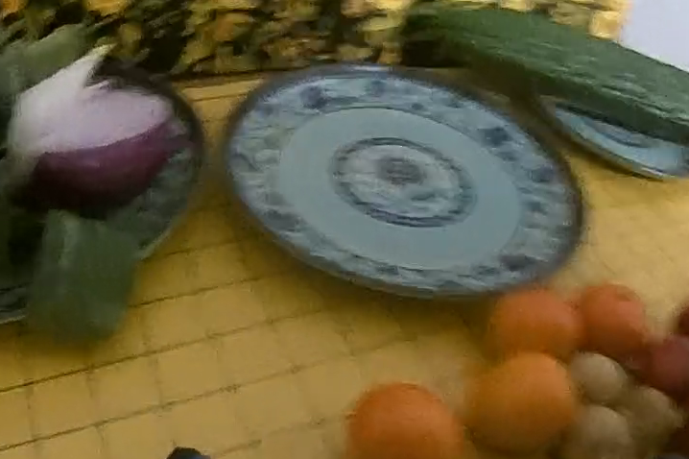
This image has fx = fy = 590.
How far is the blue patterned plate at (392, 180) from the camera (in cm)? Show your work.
Physical size ≈ 16.9 cm
Edges: (227, 139), (582, 227)
Apparent size = √((582 − 227)² + (227 − 139)²) = 366 px
Depth = focal length × physical size ÷ apparent size = 590 × 16.9 ÷ 366 = 27.2 cm
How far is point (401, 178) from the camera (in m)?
0.279
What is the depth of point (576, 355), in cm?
21.4
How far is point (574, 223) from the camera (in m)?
0.268
